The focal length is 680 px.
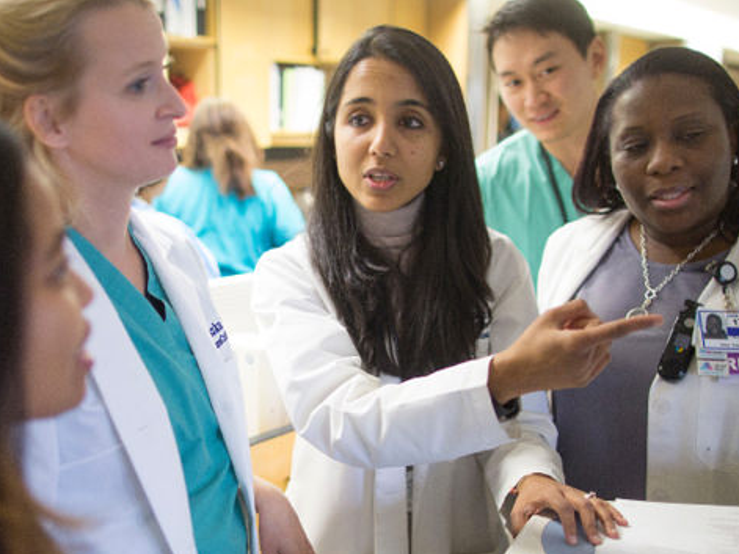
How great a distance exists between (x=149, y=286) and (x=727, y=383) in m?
0.96

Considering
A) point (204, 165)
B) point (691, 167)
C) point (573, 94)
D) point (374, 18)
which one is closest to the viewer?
point (691, 167)

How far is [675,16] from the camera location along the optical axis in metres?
5.45

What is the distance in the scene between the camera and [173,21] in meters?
3.16

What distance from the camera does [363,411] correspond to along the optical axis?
41.5 inches

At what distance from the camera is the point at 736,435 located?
1.12 m

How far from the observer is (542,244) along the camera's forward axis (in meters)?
2.06

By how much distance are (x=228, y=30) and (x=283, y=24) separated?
0.40 meters

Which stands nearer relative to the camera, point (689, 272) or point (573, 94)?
point (689, 272)

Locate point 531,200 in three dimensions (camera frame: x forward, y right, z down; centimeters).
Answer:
(207, 49, -23)

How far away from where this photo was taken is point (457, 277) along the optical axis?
127 cm

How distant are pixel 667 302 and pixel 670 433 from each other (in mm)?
227

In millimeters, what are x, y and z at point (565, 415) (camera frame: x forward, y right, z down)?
(1306, 376, 265)

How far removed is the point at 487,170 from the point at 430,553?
1292 millimetres

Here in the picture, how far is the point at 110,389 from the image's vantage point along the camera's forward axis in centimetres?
86

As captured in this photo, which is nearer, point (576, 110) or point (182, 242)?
point (182, 242)

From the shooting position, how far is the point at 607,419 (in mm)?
1227

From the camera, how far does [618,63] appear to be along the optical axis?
5.65 metres

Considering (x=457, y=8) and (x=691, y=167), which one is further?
(x=457, y=8)

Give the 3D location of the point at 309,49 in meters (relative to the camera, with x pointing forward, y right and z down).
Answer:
(3.85, -0.34, -1.29)

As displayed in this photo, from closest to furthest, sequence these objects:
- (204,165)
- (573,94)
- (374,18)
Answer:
(573,94)
(204,165)
(374,18)

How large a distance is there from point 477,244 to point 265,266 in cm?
41

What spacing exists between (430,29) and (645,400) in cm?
375
